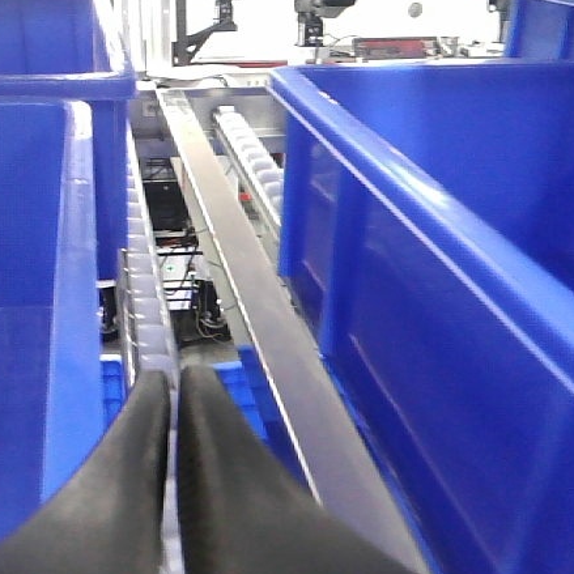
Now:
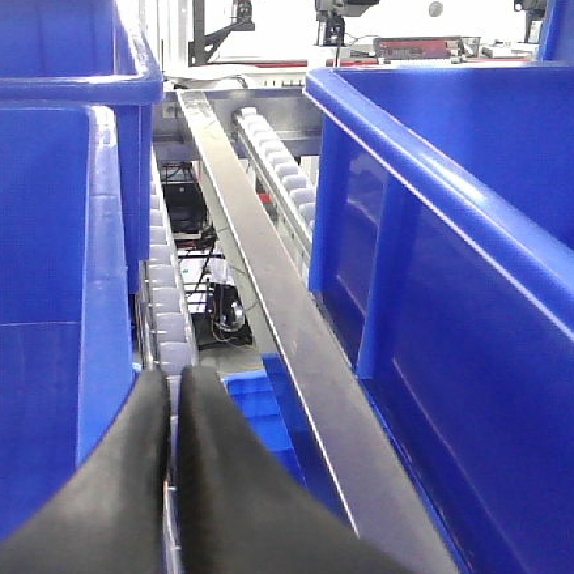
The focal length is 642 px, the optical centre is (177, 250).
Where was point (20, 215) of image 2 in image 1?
[3, 205]
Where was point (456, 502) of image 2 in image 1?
[404, 460]
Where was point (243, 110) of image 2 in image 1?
[221, 108]
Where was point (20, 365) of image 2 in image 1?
[4, 346]
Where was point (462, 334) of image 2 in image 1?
[405, 306]
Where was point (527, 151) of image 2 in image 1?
[480, 143]
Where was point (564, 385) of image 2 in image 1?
[484, 343]
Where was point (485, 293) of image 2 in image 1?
[423, 267]
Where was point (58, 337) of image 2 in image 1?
[40, 321]
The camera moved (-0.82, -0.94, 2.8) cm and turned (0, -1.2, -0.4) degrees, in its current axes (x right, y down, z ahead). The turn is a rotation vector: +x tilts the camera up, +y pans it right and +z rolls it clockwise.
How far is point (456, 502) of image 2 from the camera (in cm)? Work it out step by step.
Match in image 1: (404, 460)
Lens distortion: small
Without the rotation = (404, 460) rotated by (0, 1.2, 0.4) degrees = (418, 463)
Parallax in y = 463 - 502 = -39 px
Pixels from centre = 463 - 250 = 213 px
Depth = (focal length * move down - pixels from centre * move ahead) / parallax = (642 * (-0.94) - 213 * 2.8) / (-39) = (-603.48 - 596.4) / (-39) = -1199.88 / (-39) = 30.8 cm
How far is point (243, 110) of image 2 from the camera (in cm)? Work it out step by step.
Match in image 1: (221, 108)
Lens distortion: small
Without the rotation = (221, 108) rotated by (0, 1.2, 0.4) degrees = (236, 108)
Parallax in x = 236 - 243 = -7 px, too small to triangulate
Depth: about 96.9 cm
